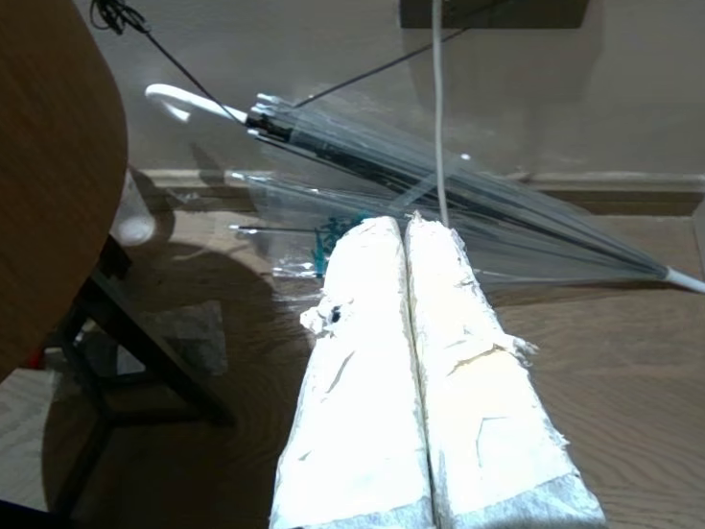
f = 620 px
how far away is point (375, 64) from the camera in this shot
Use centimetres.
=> Point (375, 64) has a depth from the camera of 66.3 centimetres.
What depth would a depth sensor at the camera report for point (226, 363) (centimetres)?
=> Along the camera's viewing axis, point (226, 363) is 77.8 centimetres out.
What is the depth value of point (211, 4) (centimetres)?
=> From where the picture was taken, point (211, 4) is about 60.7 centimetres away.
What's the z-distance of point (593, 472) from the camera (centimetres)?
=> Point (593, 472) lies at roughly 70.1 centimetres from the camera.
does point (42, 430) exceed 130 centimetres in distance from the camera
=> no
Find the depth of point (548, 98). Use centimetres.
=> The range from the camera to point (548, 98) is 69.0 centimetres.
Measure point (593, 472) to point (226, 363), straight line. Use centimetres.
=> The vector from point (593, 472) to point (226, 363) has a length of 45.5 centimetres.
